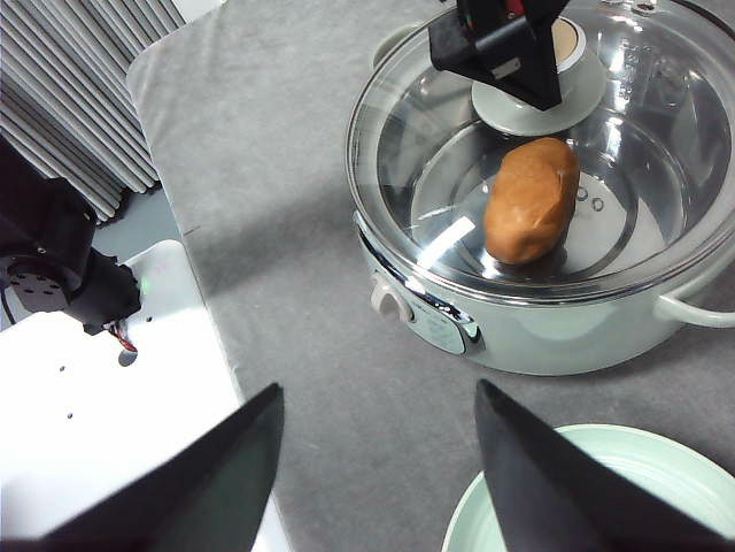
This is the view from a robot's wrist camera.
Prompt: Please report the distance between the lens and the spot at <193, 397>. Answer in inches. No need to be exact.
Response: about 17in

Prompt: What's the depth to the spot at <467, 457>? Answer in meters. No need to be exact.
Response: about 0.37m

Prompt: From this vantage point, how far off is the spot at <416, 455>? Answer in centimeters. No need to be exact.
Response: about 38cm

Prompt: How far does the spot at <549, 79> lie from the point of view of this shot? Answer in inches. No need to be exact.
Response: about 10in

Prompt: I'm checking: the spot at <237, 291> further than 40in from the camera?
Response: no

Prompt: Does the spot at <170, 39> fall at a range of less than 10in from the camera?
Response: no

